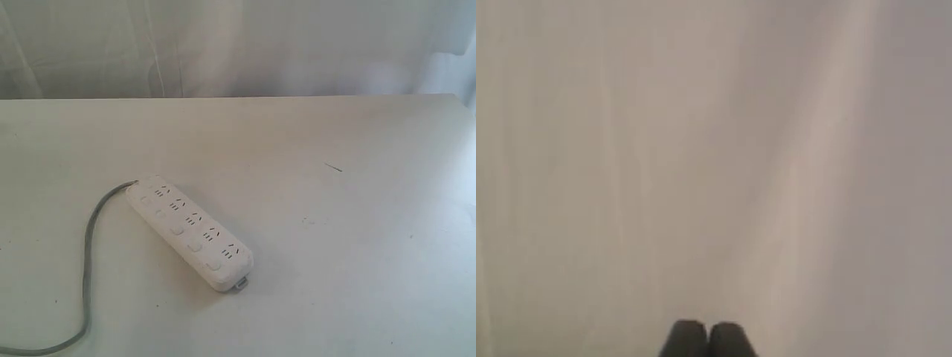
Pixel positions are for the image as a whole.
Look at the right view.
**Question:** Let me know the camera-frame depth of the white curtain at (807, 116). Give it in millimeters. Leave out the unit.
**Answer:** 607

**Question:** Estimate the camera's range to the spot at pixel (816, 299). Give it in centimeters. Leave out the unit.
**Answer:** 63.8

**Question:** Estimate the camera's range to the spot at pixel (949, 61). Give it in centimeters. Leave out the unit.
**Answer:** 54.6

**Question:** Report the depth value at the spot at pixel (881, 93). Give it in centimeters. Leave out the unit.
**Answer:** 57.4

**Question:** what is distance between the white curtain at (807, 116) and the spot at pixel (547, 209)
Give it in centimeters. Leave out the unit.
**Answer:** 36.9

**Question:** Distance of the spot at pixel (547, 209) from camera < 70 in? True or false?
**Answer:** true

